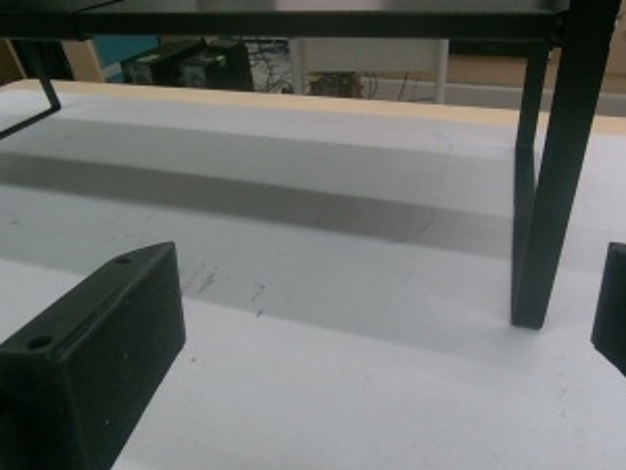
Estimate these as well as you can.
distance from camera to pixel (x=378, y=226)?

Maybe 11.6 in.

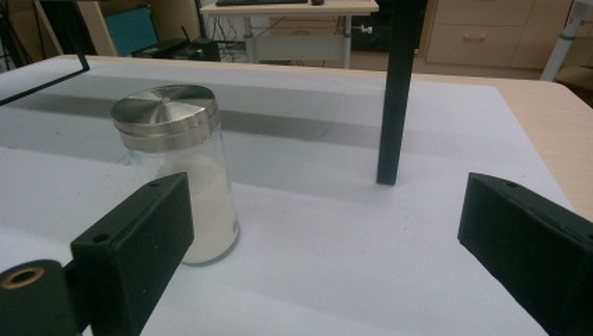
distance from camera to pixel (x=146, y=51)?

Maybe 76.1 in.

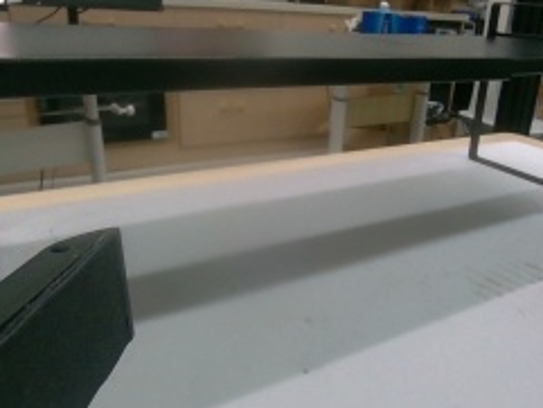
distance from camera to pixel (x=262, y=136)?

Maybe 96.4 in.

